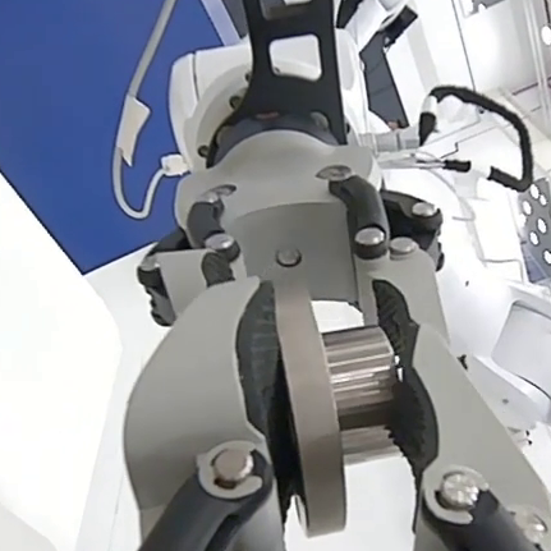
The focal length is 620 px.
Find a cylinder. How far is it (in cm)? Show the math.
Position in the image: (361, 357)
Edge pixels: (355, 328), (377, 454)
Span in the image = sqrt((377 - 355)^2 + (454 - 328)^2) = 128 px
Physical span ≈ 2.7 cm
Distance = focal length * physical span / span in the image = 620 * 2.7 / 128 = 13.1 cm
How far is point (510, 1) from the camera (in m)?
6.972
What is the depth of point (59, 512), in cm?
47.6
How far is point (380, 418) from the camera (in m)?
0.121
